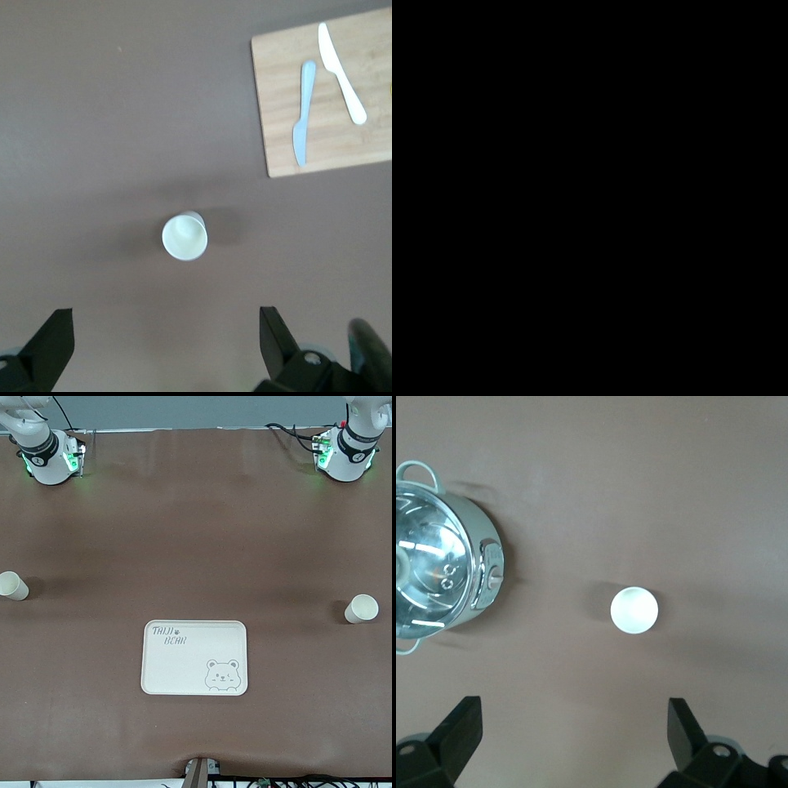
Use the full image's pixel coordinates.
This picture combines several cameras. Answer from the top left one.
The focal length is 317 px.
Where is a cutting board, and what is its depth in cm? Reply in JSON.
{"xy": [348, 131], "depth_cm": 53.7}
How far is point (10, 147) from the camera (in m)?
0.621
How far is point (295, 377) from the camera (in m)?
0.094
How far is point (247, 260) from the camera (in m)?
0.611
